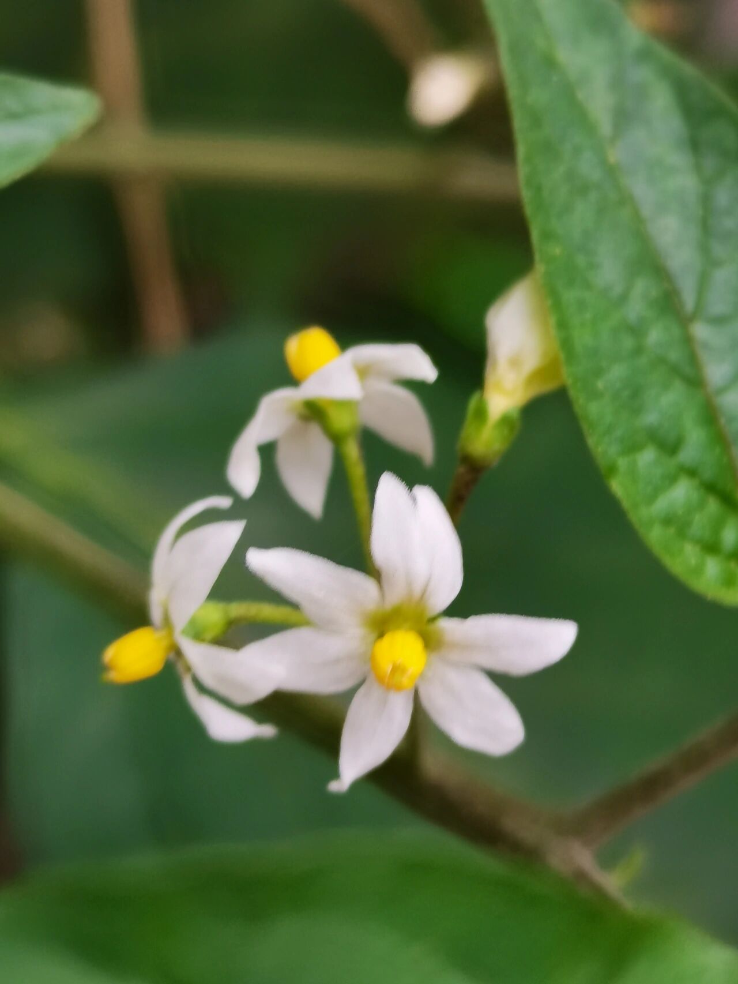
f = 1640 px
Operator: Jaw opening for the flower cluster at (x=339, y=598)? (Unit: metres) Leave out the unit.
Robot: 0.012
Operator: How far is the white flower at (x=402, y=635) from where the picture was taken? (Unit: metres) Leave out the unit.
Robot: 0.047
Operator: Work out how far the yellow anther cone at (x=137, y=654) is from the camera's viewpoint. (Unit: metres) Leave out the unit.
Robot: 0.049
